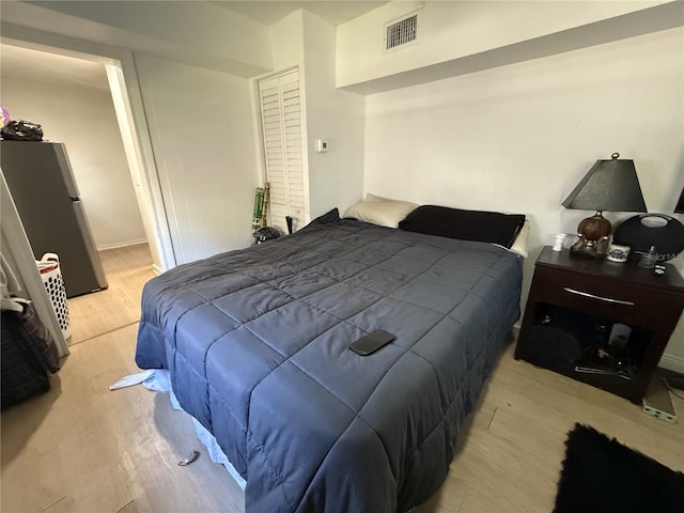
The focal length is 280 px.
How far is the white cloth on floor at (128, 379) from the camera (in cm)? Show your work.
Edges: (109, 386), (152, 374)
True size ≈ 27.1 cm
Apparent size = √((152 - 109)² + (386 - 374)²) = 45 px
Depth = focal length · true size / apparent size = 280 · 27.1 / 45 = 168.6 cm
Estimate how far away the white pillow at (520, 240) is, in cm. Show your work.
Edges: (529, 219), (512, 251)
True size ≈ 24.6 cm
Apparent size = √((529 - 512)² + (251 - 219)²) = 36 px
Depth = focal length · true size / apparent size = 280 · 24.6 / 36 = 191.3 cm
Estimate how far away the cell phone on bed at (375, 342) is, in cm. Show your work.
Edges: (355, 353), (389, 332)
True size ≈ 13.2 cm
Apparent size = √((389 - 355)² + (353 - 332)²) = 40 px
Depth = focal length · true size / apparent size = 280 · 13.2 / 40 = 92.4 cm
